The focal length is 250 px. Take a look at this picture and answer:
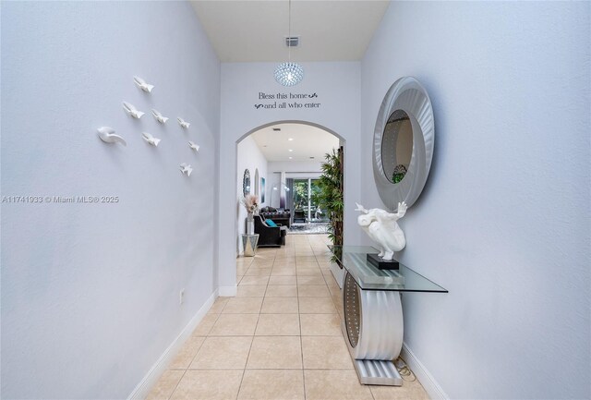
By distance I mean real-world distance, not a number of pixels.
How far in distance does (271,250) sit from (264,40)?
5.02 meters

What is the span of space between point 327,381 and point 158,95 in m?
2.51

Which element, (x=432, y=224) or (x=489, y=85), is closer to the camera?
(x=489, y=85)

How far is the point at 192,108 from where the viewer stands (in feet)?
8.43

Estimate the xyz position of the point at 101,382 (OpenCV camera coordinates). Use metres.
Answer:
(-1.01, 0.95, 1.30)

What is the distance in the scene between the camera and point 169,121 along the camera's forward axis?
6.86ft

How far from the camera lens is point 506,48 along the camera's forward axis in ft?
3.63

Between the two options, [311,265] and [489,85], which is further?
[311,265]

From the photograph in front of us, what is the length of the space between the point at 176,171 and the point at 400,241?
1.97 metres

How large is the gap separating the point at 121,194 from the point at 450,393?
2.30m

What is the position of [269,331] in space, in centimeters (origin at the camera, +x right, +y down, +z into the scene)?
(-27, 136, 258)

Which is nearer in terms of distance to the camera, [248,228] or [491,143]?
[491,143]

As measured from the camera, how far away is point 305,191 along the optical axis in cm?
1345

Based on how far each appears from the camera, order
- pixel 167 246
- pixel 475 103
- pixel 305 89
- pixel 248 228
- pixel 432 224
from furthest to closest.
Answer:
pixel 248 228 → pixel 305 89 → pixel 167 246 → pixel 432 224 → pixel 475 103

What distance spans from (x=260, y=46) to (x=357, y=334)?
3432mm

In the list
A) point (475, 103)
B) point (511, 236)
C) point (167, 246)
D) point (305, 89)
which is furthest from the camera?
point (305, 89)

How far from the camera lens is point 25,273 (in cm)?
95

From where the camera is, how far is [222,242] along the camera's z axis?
3.50 meters

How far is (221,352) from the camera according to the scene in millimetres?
2227

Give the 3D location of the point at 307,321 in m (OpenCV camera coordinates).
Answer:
(0.14, 1.36, 2.78)

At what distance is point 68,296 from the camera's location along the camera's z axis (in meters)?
1.12

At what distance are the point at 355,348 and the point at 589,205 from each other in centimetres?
178

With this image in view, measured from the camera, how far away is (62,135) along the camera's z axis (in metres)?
1.10
